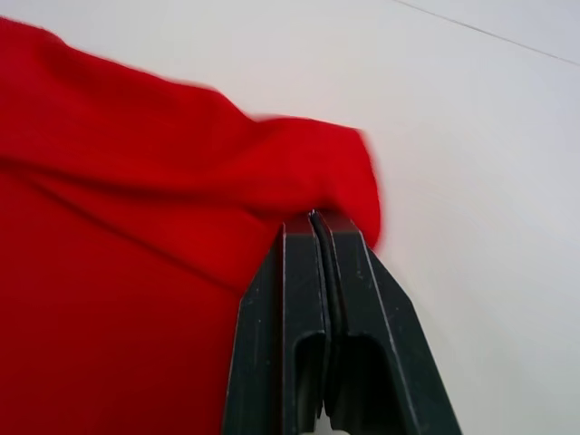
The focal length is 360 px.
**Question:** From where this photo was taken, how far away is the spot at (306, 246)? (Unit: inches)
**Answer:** Estimated at 2.7 in.

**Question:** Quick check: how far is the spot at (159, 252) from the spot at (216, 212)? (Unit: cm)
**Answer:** 1.8 cm

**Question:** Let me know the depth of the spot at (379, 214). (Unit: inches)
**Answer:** It's about 4.1 in away.

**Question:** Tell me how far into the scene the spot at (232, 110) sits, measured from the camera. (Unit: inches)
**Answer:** Close to 4.7 in.

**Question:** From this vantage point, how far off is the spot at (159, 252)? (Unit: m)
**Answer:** Depth: 0.093 m.

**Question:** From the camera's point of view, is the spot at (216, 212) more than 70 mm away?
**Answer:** Yes

